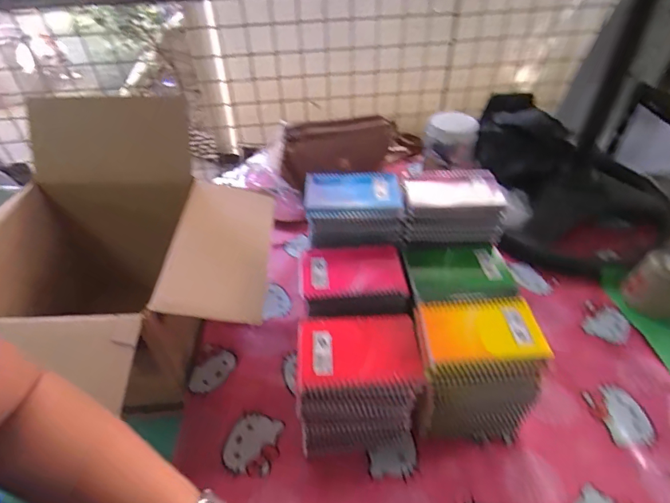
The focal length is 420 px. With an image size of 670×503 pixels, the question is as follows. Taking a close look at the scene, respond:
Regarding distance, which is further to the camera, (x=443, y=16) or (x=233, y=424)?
(x=443, y=16)

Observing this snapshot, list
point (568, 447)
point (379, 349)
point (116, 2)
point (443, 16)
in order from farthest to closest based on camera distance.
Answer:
1. point (443, 16)
2. point (116, 2)
3. point (568, 447)
4. point (379, 349)

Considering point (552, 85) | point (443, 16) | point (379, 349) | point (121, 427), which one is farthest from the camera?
point (552, 85)

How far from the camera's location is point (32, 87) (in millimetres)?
889

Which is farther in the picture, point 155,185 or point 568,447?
point 155,185

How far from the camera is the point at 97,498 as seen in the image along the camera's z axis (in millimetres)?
316

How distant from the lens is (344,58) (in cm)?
90.8

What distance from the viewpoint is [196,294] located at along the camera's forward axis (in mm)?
554

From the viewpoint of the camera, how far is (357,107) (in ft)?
3.312

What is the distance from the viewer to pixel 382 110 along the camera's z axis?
102.9 centimetres

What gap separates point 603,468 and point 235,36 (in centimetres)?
94.7

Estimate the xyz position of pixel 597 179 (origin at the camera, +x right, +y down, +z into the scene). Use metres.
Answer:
(0.510, -0.140, 0.815)

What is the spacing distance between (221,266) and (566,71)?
0.917 metres

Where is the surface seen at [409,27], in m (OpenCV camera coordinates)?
(0.157, -0.471, 0.881)

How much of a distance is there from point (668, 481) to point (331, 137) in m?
0.772

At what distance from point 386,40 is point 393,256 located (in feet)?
1.817

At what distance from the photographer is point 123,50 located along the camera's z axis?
33.38 inches

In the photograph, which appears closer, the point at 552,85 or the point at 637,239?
the point at 637,239

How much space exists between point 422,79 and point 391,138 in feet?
0.574

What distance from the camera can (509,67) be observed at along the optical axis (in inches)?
38.65

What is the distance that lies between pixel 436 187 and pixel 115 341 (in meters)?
0.609

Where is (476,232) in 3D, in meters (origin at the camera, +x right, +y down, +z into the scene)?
(0.199, -0.026, 0.588)

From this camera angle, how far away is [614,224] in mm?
819
